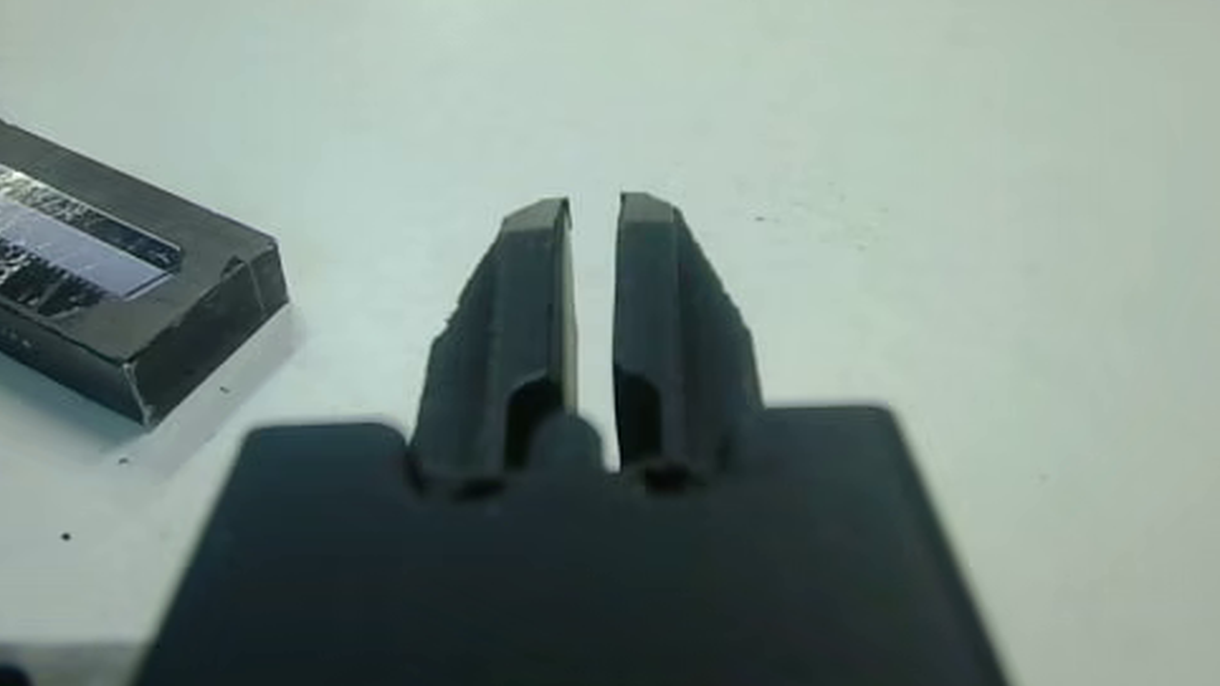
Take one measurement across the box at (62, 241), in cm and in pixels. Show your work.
Actual span ≈ 6.1 cm
Endpoints: (8, 351), (101, 165)
Span in the image = sqrt((101 - 8)^2 + (351 - 165)^2) = 208 px
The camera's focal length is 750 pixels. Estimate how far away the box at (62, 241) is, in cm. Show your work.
Distance from the camera = focal length * actual span / span in the image = 750 * 6.1 / 208 = 22.0 cm
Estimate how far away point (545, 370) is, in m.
0.078
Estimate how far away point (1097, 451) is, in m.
0.226
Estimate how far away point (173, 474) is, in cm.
18.9
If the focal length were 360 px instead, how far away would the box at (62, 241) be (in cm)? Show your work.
Distance from the camera = focal length * actual span / span in the image = 360 * 6.1 / 208 = 10.6 cm
